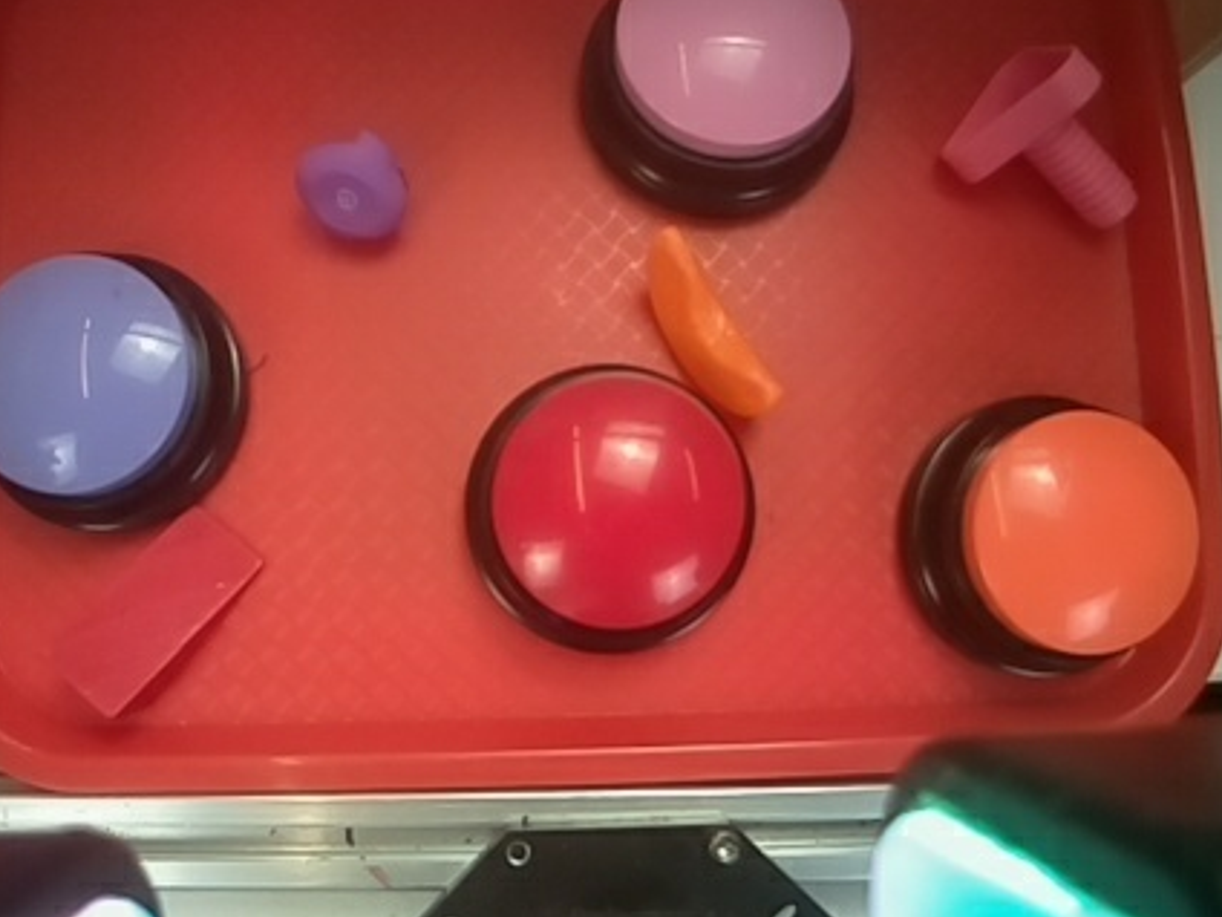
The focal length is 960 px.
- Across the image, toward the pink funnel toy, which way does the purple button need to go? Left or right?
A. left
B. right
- B
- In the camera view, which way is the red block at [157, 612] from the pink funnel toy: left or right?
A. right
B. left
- B
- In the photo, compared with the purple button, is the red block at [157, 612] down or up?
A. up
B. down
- B
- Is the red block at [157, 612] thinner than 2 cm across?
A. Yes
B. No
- B
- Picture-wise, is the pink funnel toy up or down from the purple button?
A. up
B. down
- A
